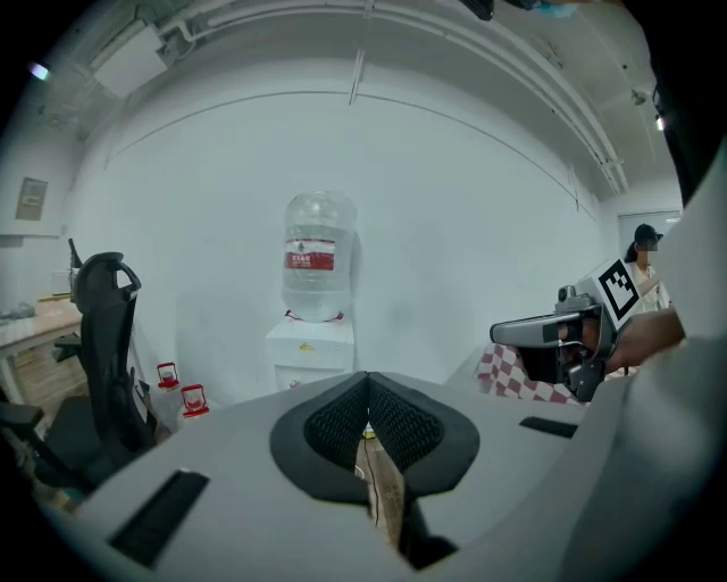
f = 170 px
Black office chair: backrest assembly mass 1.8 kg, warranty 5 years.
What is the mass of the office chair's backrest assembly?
1.8 kg
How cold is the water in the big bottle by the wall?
I can't tell the water's temperature from a photo.
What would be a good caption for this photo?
Gripper view of an office water cooler
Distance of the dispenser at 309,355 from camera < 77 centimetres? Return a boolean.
True
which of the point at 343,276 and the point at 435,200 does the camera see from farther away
point at 435,200
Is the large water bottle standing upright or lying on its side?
It is in a vertical position on top of the white unit, not lying on its side.
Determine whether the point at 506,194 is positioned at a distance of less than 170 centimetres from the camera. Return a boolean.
True
